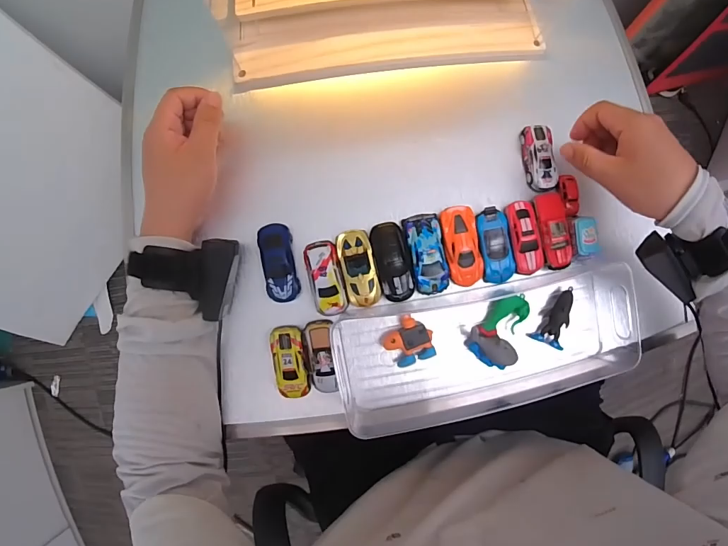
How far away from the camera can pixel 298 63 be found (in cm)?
38.6

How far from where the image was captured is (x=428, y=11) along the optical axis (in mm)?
382

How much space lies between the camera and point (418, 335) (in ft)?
1.24

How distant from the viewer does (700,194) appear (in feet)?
0.83

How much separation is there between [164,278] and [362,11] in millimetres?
315

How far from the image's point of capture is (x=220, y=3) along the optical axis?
0.34 m

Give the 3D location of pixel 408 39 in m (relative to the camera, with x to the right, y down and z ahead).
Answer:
(0.042, -0.228, 0.383)

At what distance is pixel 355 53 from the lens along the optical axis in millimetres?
385

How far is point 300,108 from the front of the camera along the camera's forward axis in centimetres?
39.8

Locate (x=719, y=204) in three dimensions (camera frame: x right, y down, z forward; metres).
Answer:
(0.269, -0.041, 0.246)

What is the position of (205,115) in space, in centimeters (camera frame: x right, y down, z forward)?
(-13.6, -12.8, 33.3)

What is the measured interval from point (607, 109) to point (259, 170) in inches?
12.63

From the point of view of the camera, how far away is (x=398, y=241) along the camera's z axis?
0.38 meters

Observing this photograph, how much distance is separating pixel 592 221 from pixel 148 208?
398mm

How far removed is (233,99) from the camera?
1.300ft
